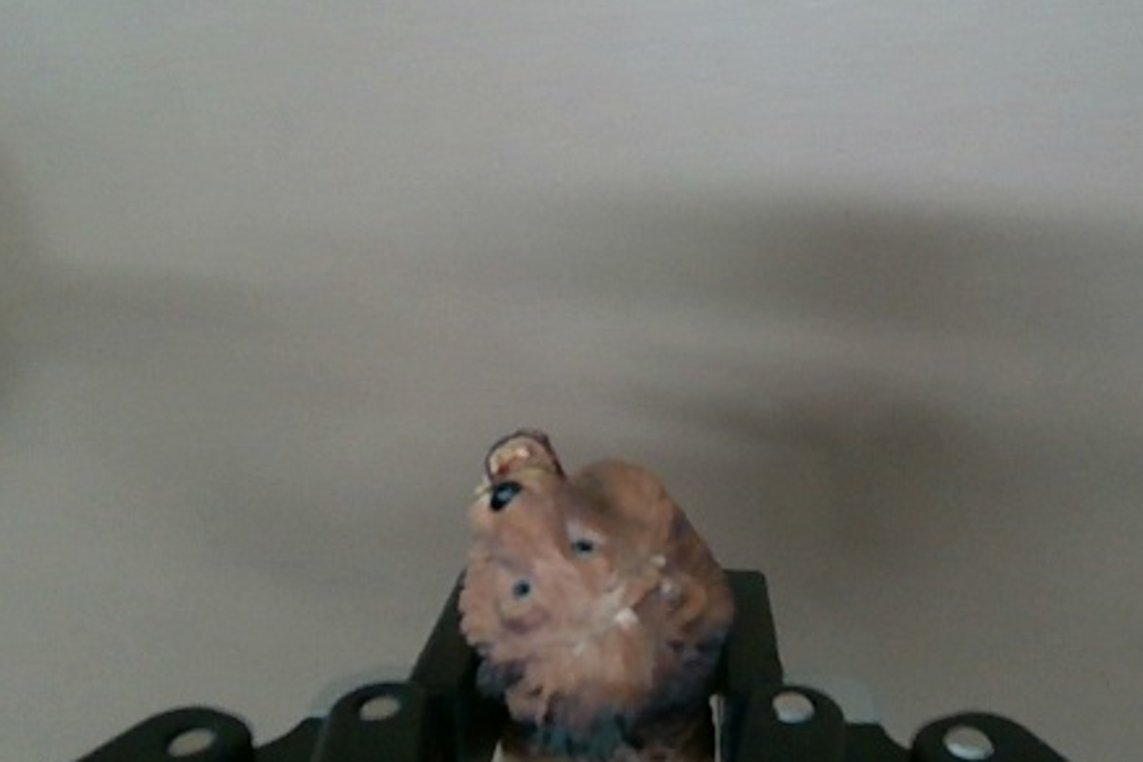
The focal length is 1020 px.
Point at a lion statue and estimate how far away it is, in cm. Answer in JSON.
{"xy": [585, 614], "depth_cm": 12.8}
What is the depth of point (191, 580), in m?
0.34
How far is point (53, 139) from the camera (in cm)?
31.9
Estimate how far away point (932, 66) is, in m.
0.27
